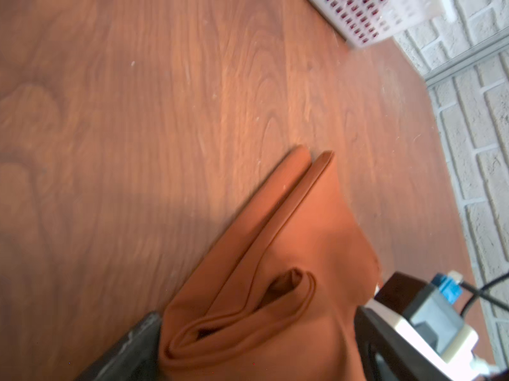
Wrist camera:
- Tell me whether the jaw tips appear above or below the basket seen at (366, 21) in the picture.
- Below
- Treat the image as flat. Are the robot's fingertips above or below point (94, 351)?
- Above
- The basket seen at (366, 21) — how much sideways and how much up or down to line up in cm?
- Right 13.3 centimeters, then up 15.0 centimeters
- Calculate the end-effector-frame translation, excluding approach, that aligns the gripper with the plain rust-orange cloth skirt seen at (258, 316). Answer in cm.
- Left 0.2 centimeters, then down 1.0 centimeters
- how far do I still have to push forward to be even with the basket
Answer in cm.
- About 27.1 centimeters
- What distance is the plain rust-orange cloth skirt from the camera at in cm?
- About 10.6 centimeters
